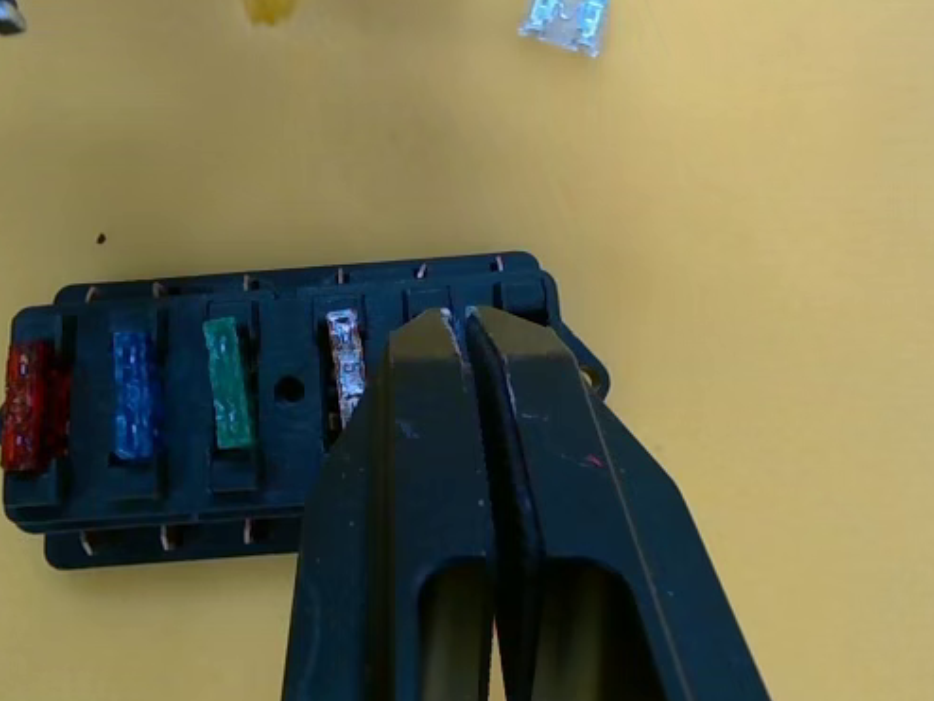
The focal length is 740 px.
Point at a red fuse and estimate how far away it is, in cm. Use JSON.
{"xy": [31, 441], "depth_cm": 11.1}
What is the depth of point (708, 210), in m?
0.154
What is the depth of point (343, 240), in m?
0.152
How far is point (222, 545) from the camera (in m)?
0.125
